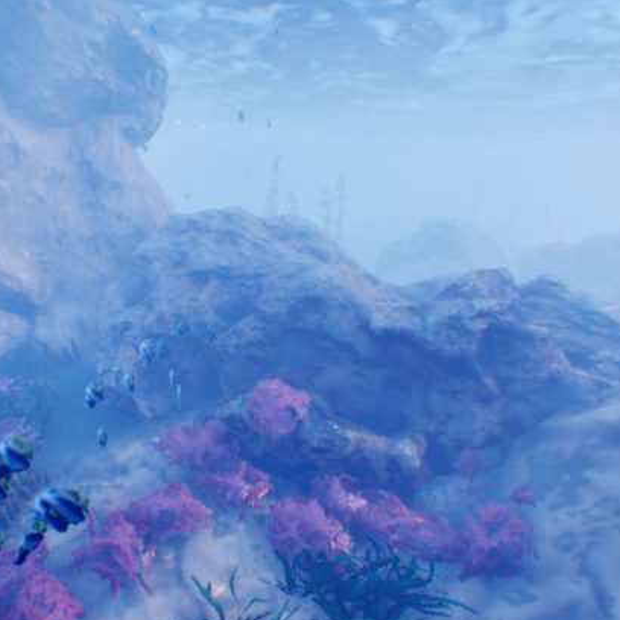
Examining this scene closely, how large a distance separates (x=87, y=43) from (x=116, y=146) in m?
3.28

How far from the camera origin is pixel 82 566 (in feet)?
23.9

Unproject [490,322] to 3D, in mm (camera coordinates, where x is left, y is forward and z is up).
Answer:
(-3675, 10686, -318)

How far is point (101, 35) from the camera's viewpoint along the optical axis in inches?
637

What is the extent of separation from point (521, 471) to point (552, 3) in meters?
17.6

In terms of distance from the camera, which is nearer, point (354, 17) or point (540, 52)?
point (354, 17)

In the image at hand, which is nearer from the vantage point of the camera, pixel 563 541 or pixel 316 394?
pixel 563 541

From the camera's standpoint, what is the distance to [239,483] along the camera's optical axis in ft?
28.7

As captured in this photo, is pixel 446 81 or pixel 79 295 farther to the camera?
pixel 446 81

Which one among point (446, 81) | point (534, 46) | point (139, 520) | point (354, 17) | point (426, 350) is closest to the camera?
point (139, 520)

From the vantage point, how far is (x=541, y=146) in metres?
71.3

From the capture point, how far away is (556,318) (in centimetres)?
1302

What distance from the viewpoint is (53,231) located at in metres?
15.3

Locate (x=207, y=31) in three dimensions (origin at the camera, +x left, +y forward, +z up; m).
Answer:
(4.52, 21.13, 11.84)

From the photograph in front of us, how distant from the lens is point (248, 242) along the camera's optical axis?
587 inches

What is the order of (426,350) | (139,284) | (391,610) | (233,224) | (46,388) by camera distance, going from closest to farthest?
1. (391,610)
2. (426,350)
3. (46,388)
4. (139,284)
5. (233,224)

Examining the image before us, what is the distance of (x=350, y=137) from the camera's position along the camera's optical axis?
197 ft

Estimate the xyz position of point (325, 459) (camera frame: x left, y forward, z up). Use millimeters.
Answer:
(-263, 9489, -2967)

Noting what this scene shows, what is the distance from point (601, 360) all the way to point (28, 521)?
12.1m

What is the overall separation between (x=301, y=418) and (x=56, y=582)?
507 cm

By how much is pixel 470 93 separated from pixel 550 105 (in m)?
8.84

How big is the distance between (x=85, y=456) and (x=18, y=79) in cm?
1281

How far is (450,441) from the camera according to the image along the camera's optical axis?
33.6 ft
